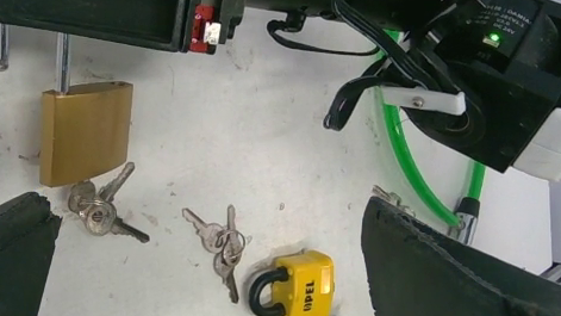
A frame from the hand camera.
Projected onto the approach axis, the distance from the fingertips to the brass padlock at column 87, row 134 comes to 8 cm.
For the fingers to line up with the brass padlock at column 87, row 134, the hand should shift 6 cm to the left.
